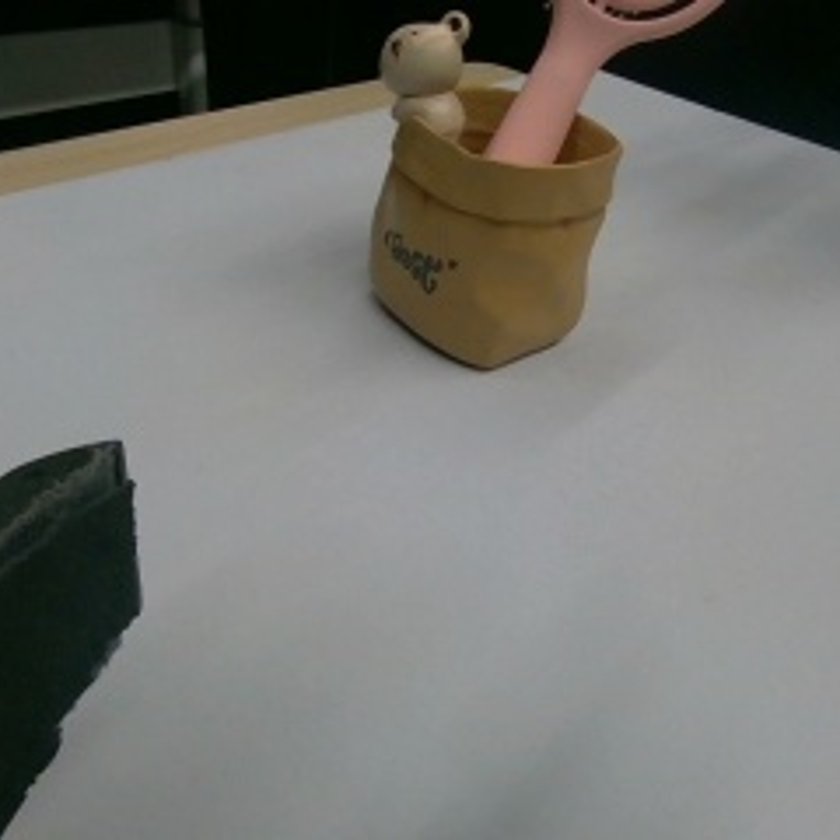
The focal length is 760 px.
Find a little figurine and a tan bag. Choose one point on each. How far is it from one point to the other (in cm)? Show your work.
Little figurine: at (425, 43), depth ≈ 24.1 cm
Tan bag: at (484, 225), depth ≈ 24.2 cm
Difference in the image plane ≈ 6.1 cm
Depth difference = 24.2 - 24.1 = 0.1 cm
Straight-line distance = √(difference in the image plane² + depth difference²) = √(6.1² + 0.1²) = 6.1 cm
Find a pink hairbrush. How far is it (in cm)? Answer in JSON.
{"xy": [526, 131], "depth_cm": 26.2}
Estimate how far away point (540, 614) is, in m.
0.20
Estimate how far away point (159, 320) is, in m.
0.28
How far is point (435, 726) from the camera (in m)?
0.17
